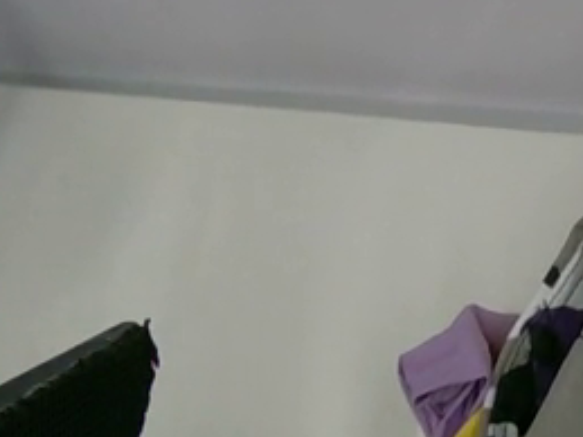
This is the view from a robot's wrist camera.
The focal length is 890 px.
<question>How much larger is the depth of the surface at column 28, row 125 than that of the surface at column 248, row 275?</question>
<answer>10.5 centimetres.</answer>
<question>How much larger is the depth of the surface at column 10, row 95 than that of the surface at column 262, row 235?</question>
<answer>10.7 centimetres.</answer>
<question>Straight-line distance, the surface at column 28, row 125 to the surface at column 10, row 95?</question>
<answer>3.8 centimetres.</answer>
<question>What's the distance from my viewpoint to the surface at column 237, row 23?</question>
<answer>69.5 centimetres.</answer>
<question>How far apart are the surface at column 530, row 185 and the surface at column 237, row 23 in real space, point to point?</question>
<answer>25.7 centimetres.</answer>
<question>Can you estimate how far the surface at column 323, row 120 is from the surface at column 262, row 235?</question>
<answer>11.7 centimetres.</answer>
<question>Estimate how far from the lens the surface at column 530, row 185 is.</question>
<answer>65.3 centimetres.</answer>
